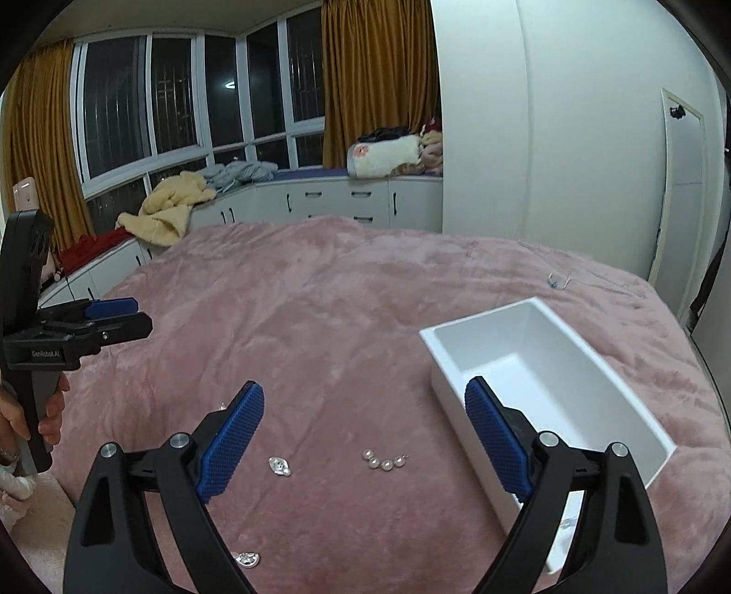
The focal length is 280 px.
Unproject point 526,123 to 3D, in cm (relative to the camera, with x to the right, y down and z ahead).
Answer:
(67.6, -75.8, 85.3)

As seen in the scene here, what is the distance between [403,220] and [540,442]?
1.687m

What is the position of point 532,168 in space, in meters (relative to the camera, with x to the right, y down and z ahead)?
(0.730, -0.594, 0.970)

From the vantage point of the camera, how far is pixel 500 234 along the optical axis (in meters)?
1.175

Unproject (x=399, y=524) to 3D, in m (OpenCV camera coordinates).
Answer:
(0.034, 0.220, 0.214)

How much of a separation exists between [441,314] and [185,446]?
45.8 centimetres

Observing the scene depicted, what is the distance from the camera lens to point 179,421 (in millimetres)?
298

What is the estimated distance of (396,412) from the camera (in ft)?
1.080

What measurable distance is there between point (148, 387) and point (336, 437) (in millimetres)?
303

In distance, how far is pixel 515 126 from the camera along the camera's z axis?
884 mm

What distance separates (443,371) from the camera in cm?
26.7

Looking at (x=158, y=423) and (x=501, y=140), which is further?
(x=501, y=140)

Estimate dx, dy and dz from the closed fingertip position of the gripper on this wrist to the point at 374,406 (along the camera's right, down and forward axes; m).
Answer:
(0.010, 0.093, 0.210)

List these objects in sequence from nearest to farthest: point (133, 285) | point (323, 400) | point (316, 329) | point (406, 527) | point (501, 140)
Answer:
point (406, 527)
point (323, 400)
point (316, 329)
point (133, 285)
point (501, 140)

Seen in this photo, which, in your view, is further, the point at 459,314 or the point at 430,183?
the point at 430,183

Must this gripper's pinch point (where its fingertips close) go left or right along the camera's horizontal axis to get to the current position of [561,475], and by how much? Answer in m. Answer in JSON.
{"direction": "right", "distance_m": 0.051}

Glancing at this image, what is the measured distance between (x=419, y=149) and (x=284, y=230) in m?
1.089

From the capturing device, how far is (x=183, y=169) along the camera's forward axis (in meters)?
1.834

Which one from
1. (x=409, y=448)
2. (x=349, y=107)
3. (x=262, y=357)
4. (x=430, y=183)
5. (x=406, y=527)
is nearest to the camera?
(x=406, y=527)

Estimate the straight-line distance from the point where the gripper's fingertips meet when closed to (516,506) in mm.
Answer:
174

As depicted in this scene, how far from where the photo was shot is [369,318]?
0.486 m

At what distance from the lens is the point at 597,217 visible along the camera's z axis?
0.948m

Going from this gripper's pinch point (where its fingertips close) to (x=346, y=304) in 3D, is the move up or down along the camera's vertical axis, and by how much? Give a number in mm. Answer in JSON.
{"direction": "up", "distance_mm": 34}

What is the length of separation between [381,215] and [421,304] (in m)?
1.307

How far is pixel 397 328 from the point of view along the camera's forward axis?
1.517 feet

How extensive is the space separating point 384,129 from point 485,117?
2.371 ft

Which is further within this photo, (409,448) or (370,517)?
(409,448)
